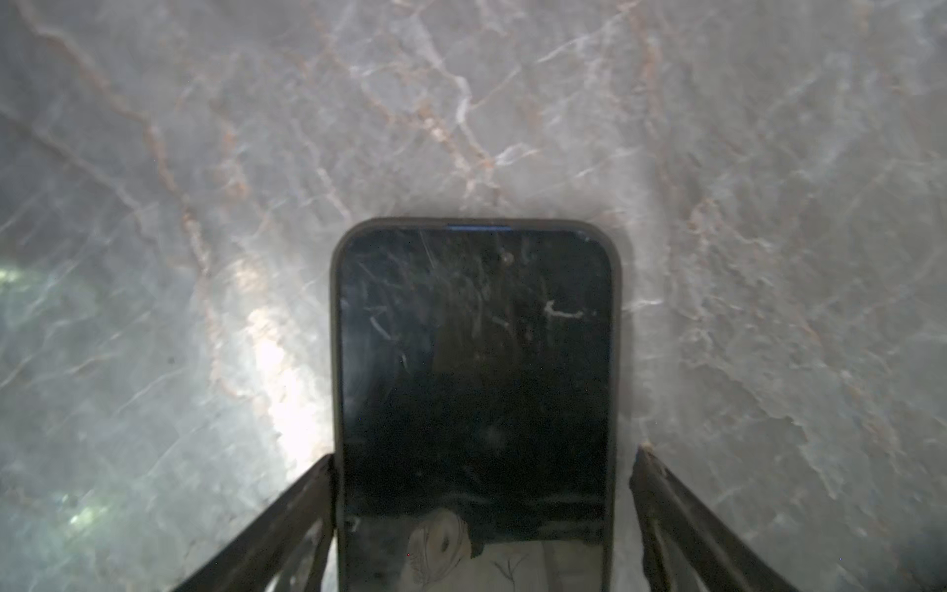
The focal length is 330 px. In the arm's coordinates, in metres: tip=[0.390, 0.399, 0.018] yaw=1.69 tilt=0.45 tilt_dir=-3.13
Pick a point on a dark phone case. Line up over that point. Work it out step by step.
Dark phone case: pixel (380, 223)
Where the gripper would land: (482, 475)
Offset right in the picture ≈ -0.028 m
Offset up in the picture ≈ 0.066 m
Picture right, in the arm's axes = (cos(yaw), sin(yaw)) = (cos(1.69), sin(1.69)) = (-0.119, 0.993)
Picture up, in the arm's axes = (-sin(yaw), cos(yaw)) = (-0.993, -0.119)
Move = offset right × picture right + offset up × picture up = -0.028 × (-0.119, 0.993) + 0.066 × (-0.993, -0.119) = (-0.062, -0.036) m
Target = tip + move = (0.390, 0.399) + (-0.062, -0.036) = (0.328, 0.363) m
Distance to move = √((-0.062)² + (-0.036)²) = 0.072 m
Lined up to begin with (within 0.02 m)? 0.072 ≥ 0.02, so no
